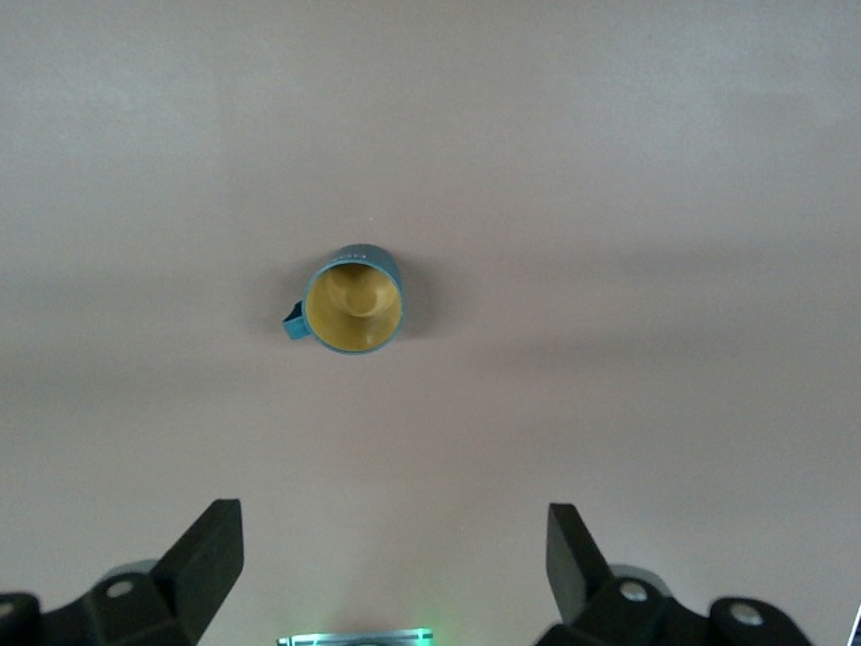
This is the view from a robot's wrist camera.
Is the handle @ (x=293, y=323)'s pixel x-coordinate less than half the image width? yes
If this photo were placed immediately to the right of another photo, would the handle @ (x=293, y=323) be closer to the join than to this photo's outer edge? yes
